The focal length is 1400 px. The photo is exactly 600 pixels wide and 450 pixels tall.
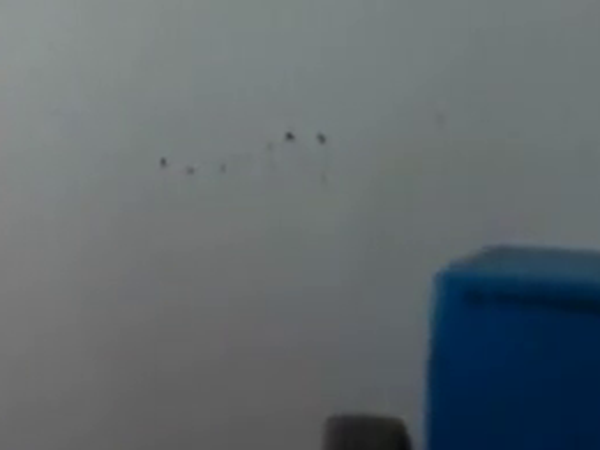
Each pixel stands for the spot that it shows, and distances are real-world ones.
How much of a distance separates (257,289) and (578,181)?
0.039m

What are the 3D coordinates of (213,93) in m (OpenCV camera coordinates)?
(-0.010, -0.016, 0.167)

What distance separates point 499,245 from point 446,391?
0.168ft

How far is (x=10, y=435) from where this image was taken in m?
0.174

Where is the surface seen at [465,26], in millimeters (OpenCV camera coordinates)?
(19, -23, 159)

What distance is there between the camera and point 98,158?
171mm

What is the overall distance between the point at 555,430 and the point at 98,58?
0.277 ft

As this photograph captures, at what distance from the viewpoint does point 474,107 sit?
0.523 feet

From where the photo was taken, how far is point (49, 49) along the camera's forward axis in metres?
0.172

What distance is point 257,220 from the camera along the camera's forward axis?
0.544 ft

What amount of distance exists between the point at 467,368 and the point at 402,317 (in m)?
0.053

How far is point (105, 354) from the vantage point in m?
0.171

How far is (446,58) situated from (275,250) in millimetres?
30

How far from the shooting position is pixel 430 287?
160 mm

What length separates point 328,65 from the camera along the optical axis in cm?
16.3

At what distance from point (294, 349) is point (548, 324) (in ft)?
0.203

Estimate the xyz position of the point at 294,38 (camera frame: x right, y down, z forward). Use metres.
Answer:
(-0.001, -0.022, 0.164)

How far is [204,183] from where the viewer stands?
0.167 meters
